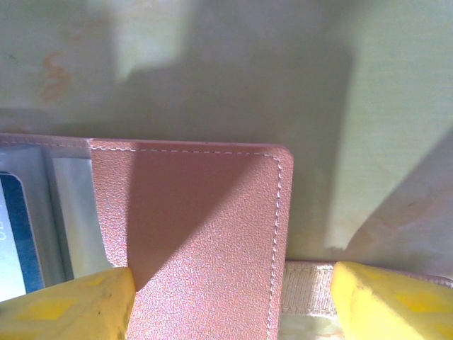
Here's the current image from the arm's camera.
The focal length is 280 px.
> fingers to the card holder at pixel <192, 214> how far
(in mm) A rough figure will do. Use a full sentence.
The card holder at pixel <192, 214> lies roughly 29 mm from the fingertips.
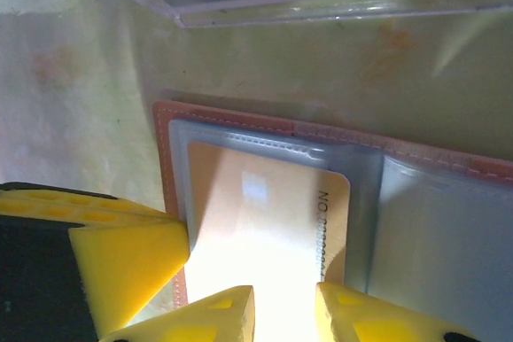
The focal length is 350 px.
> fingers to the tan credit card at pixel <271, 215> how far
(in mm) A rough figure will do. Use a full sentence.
The tan credit card at pixel <271, 215> lies roughly 24 mm from the fingertips.
